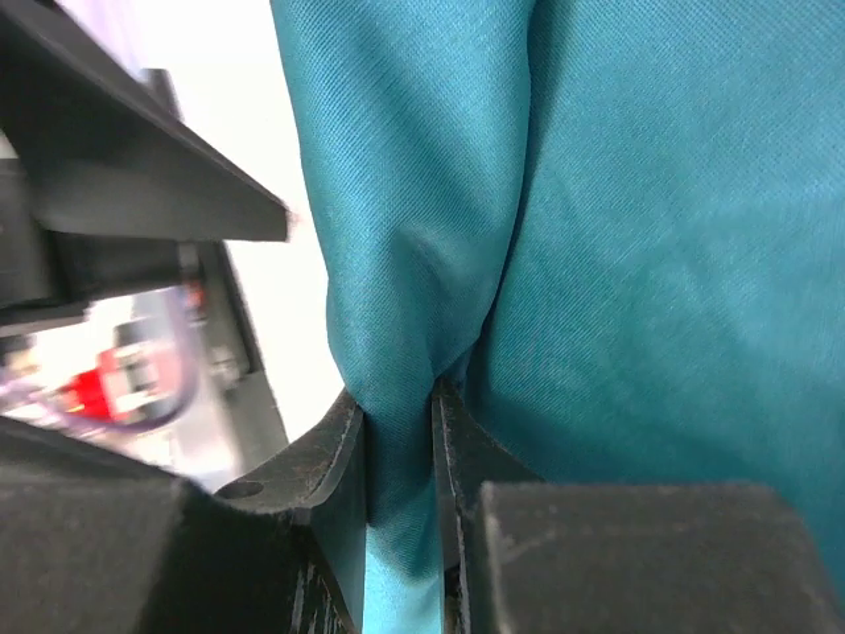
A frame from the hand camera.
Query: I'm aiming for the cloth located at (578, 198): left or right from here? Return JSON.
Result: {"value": "right"}
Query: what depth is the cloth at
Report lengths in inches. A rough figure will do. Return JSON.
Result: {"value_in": 4}
